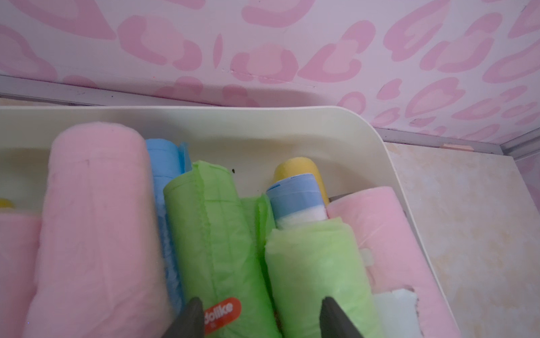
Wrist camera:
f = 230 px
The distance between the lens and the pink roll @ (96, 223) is 90 millimetres.
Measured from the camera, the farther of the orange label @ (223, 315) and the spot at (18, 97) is the spot at (18, 97).
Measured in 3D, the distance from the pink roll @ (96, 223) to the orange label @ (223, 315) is 66 millimetres.
